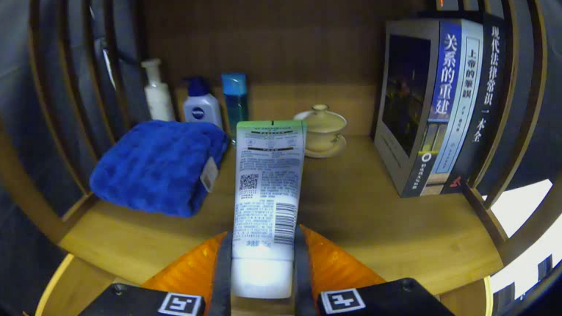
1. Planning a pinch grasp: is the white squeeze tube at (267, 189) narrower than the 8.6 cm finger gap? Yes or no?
Yes.
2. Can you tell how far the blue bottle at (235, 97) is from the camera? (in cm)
40.0 cm.
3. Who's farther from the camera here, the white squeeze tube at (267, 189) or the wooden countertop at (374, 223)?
The wooden countertop.
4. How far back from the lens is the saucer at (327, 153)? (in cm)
36.7 cm.
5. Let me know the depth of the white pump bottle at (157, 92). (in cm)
42.6 cm.
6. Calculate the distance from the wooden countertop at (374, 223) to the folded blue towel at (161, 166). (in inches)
10.9 in.
